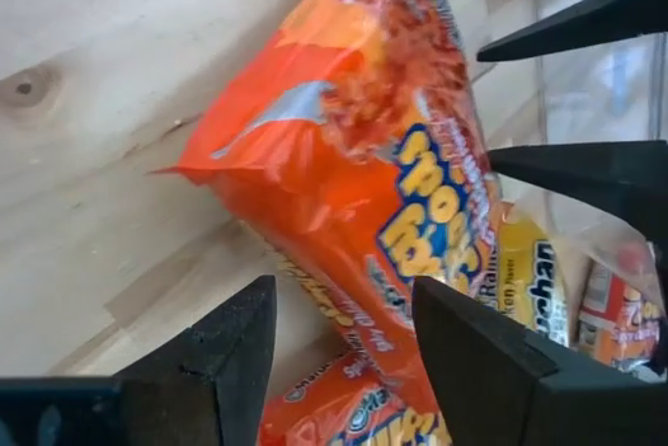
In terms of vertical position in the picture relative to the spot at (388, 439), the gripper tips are further up.
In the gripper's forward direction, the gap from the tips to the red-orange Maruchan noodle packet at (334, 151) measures 6 mm.
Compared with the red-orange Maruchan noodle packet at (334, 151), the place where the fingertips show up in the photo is lower.
